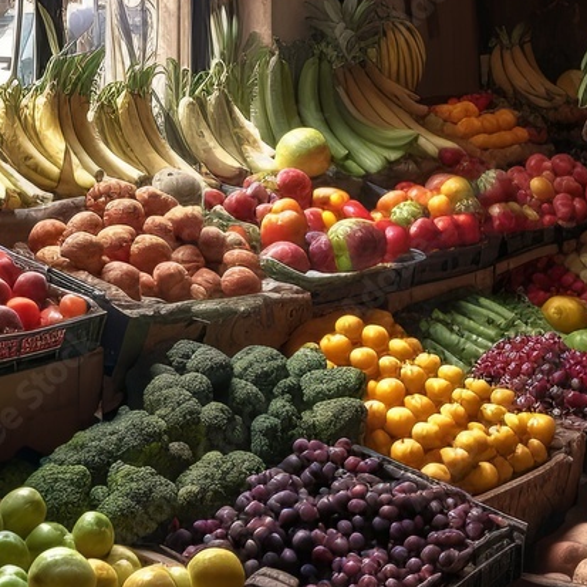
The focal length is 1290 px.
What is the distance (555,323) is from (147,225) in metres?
1.51

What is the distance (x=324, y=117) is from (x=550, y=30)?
2112 mm

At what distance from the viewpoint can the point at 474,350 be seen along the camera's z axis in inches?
151

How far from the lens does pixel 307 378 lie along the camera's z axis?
3.07 m

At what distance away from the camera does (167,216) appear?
3463 mm

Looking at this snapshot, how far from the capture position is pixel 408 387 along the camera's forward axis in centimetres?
329

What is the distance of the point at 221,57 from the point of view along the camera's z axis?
15.7 feet

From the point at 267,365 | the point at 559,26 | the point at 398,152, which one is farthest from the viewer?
the point at 559,26

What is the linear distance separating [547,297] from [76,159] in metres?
1.67

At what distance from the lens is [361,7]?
5021 mm

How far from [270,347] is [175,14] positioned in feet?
6.76

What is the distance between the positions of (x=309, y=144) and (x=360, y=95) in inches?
31.6

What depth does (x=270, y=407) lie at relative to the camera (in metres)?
2.93

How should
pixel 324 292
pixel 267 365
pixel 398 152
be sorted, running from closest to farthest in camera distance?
pixel 267 365 < pixel 324 292 < pixel 398 152

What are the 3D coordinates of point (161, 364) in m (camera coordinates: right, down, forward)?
(-0.30, 0.16, 3.01)

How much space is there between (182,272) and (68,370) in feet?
1.44

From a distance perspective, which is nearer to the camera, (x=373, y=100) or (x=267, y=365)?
(x=267, y=365)

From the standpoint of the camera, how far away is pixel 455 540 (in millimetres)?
2611

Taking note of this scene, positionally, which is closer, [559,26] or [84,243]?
[84,243]

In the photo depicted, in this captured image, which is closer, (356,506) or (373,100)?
(356,506)

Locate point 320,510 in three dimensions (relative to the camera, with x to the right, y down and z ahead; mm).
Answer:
(55, 436, 2624)

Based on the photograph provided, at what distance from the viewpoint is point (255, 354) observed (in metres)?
3.08

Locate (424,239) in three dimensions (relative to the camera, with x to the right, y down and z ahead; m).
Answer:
(0.41, -0.17, 4.06)
